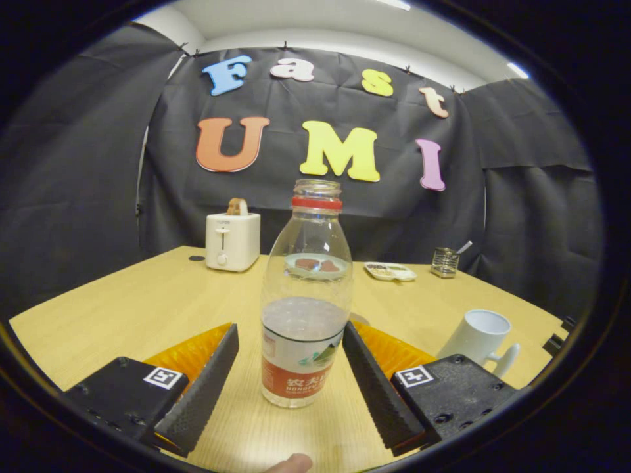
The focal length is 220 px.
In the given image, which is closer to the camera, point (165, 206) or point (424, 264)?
point (165, 206)

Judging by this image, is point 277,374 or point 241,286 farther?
point 241,286

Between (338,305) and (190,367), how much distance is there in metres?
0.092

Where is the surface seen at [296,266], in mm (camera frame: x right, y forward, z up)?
(-10, 116, -19)

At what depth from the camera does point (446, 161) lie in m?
0.905

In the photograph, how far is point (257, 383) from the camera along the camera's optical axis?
17.0cm

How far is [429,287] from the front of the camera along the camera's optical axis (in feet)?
1.806

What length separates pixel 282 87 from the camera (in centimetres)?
78.1

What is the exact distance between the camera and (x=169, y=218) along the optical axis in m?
0.752

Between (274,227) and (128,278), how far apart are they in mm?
553

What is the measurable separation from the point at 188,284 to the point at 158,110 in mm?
978

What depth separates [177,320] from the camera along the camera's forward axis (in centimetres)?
25.8

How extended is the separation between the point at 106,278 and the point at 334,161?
900 mm

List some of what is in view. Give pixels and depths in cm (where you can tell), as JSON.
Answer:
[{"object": "white ceiling", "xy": [322, 26]}, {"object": "red ring", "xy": [317, 203]}, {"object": "table", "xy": [138, 309], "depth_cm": 25.1}]

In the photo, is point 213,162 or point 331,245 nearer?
point 331,245

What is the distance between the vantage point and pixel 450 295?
0.490 m

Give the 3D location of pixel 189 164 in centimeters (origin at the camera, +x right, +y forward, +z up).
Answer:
(-50.8, 73.4, 35.2)

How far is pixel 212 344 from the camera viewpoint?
102mm
